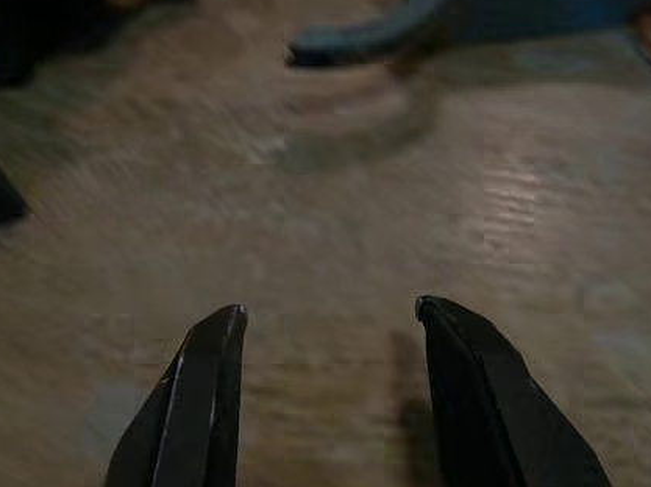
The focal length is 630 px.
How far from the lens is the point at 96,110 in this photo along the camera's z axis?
19.5cm

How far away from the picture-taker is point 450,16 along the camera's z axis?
0.607 feet

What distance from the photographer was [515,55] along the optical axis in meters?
0.187

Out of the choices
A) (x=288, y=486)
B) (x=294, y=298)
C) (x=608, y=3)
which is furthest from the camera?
(x=608, y=3)

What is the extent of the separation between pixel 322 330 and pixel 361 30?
0.258 feet

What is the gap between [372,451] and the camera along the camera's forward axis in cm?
11.6

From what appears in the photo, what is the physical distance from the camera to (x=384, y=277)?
14.1 cm

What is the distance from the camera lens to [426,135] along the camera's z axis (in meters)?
0.170

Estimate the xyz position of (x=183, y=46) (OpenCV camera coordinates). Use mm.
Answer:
(-48, -67, 213)

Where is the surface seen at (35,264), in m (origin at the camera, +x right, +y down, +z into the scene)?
(-0.072, 0.005, 0.155)

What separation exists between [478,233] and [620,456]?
0.177ft

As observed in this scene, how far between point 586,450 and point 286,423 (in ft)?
0.190

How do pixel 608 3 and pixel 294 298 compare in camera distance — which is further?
pixel 608 3

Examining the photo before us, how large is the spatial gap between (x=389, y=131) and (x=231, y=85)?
0.054 m

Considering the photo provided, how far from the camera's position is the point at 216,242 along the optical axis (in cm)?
15.3

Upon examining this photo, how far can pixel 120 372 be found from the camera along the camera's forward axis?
0.432 feet

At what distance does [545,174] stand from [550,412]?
0.085 metres

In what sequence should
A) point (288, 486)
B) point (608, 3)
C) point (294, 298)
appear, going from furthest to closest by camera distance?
point (608, 3) > point (294, 298) > point (288, 486)

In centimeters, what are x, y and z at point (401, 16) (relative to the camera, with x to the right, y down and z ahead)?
(1.9, -5.7, 16.3)

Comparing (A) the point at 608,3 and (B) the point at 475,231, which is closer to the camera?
(B) the point at 475,231

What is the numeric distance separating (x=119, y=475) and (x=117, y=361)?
6.4 centimetres

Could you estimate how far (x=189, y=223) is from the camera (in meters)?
0.158
